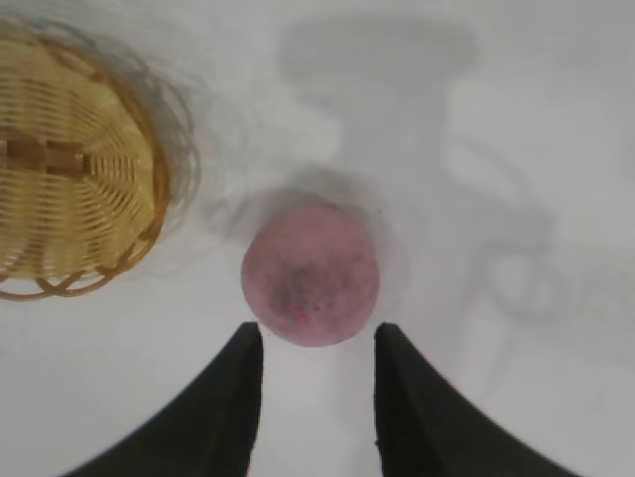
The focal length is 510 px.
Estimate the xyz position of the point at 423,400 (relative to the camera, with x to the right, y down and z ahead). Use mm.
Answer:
(17, 29, 87)

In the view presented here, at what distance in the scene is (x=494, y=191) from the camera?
8.98 inches

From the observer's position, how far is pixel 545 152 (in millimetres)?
222

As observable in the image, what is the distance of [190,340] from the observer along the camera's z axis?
0.266m

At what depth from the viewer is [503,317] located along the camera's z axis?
24.2 centimetres

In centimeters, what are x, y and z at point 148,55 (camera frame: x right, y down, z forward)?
(-7.8, -7.8, 23.1)

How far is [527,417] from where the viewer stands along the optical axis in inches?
10.03

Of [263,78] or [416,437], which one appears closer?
[416,437]

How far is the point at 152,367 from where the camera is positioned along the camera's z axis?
274 millimetres

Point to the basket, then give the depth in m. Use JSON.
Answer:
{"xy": [69, 168], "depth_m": 0.238}

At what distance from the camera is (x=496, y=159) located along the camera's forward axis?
22.5cm

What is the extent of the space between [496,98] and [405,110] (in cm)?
3.9

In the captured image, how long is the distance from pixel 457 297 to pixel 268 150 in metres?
0.113

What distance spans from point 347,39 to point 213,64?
2.38 inches

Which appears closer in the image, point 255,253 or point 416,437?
point 416,437

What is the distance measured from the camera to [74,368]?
281 millimetres

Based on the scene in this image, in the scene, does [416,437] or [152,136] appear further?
[152,136]

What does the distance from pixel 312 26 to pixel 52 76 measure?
0.111 meters

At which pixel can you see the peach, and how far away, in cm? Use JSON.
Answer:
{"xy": [310, 272], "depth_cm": 20.7}
